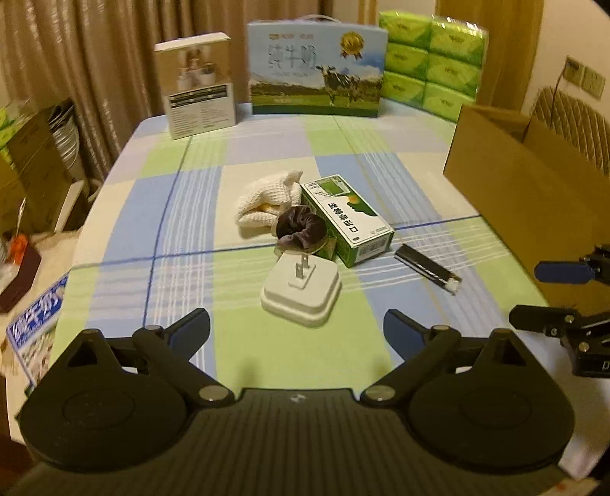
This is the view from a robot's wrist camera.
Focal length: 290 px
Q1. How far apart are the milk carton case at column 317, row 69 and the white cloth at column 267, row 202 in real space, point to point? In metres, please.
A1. 0.352

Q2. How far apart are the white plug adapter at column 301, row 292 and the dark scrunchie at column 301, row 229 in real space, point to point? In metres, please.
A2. 0.072

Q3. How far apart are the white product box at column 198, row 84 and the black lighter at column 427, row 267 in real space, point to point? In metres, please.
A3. 0.461

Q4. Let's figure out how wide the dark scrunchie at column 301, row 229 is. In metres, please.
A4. 0.052

